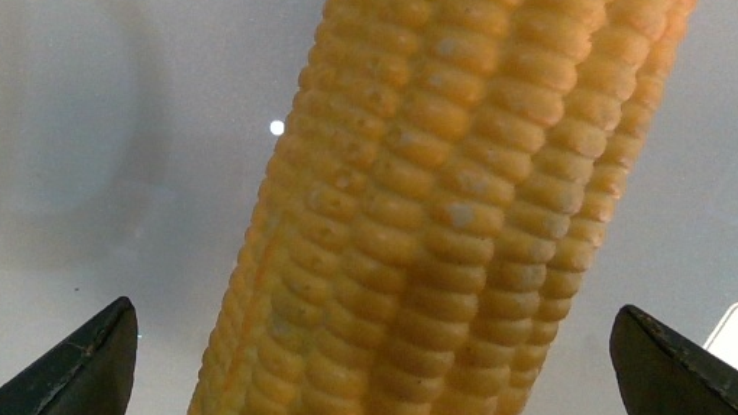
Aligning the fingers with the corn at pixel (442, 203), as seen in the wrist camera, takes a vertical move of 36 millimetres up.
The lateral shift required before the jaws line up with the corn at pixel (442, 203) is 5 millimetres right.
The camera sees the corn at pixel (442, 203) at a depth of 66 millimetres.
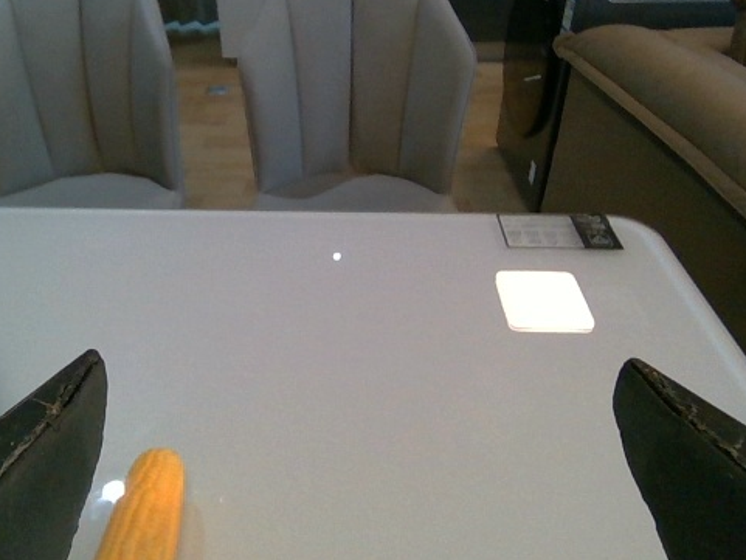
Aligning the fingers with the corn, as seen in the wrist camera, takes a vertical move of 274 millimetres down.
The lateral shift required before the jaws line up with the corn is 112 millimetres left.
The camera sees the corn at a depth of 376 millimetres.
